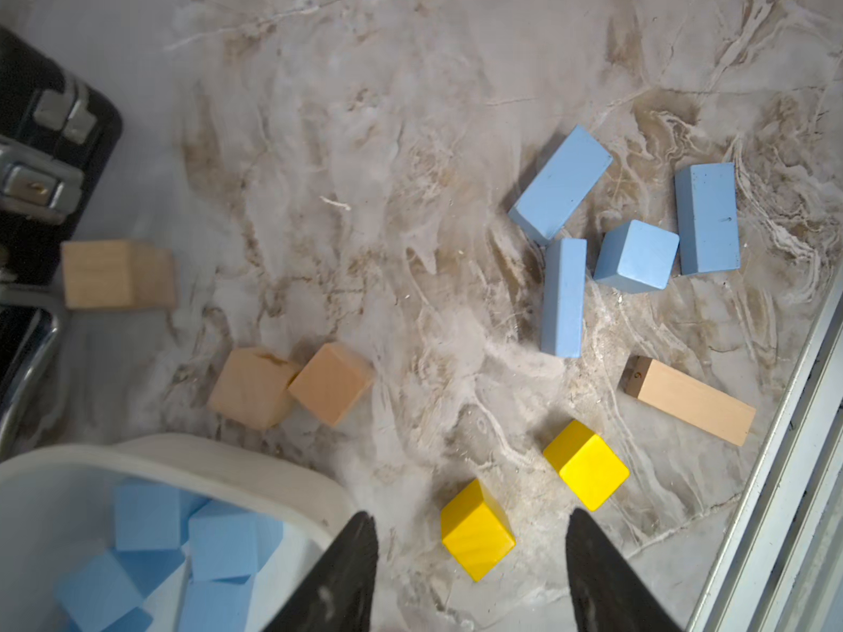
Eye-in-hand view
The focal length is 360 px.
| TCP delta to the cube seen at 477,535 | 0.2 centimeters to the right, 9.0 centimeters down and 5.8 centimeters forward |
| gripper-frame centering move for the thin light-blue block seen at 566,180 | 5.4 centimeters to the right and 6.3 centimeters up |
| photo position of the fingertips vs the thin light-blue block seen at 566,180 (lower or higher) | lower |
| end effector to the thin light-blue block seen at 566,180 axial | 15.6 centimeters |
